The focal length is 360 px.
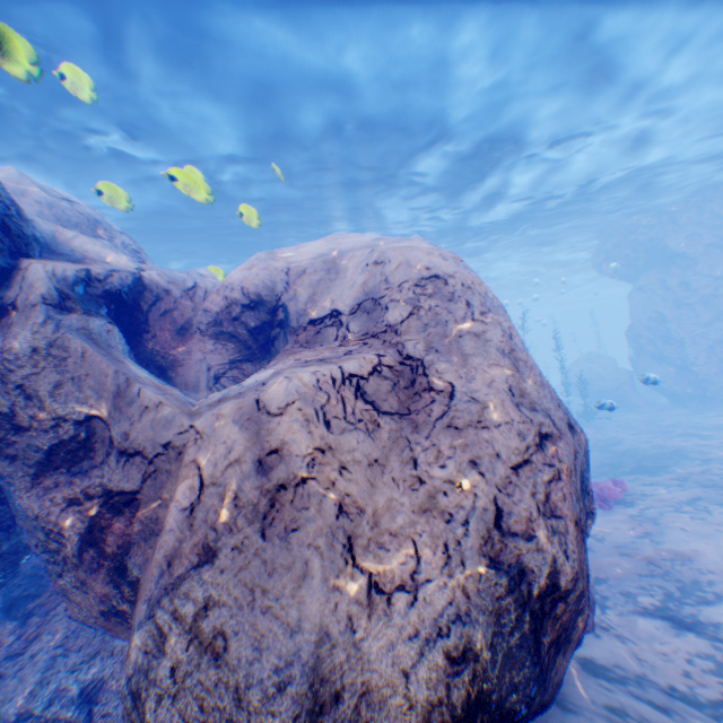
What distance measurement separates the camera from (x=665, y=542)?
284 inches

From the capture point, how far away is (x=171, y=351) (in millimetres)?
5367

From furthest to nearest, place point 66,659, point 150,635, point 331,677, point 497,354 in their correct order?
point 66,659 → point 497,354 → point 150,635 → point 331,677

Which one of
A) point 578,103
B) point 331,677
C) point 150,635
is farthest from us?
point 578,103

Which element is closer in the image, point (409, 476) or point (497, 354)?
point (409, 476)

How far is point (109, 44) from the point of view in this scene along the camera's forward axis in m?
8.80

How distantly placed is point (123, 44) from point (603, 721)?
14.4 metres

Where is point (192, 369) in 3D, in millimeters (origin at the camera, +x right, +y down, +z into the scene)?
(-2476, 124, 5301)

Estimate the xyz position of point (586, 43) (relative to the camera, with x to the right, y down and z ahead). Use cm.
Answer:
(645, -911, 1035)

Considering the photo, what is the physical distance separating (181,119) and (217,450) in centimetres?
1257

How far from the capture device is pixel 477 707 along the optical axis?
2256mm

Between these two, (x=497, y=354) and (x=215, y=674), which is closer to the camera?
(x=215, y=674)

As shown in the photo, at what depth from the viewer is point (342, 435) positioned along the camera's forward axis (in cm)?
324

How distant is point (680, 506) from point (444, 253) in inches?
360

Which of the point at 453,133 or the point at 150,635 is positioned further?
the point at 453,133

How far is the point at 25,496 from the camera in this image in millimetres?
3555

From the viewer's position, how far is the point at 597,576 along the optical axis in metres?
6.24

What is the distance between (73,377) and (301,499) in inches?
107

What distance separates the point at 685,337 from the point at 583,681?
25.3 meters

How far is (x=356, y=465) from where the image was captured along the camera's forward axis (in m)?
3.15

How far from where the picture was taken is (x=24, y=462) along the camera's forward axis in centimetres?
364

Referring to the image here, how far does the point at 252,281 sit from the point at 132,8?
7835mm

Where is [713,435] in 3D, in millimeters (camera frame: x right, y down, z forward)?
(14343, 3016, 14734)
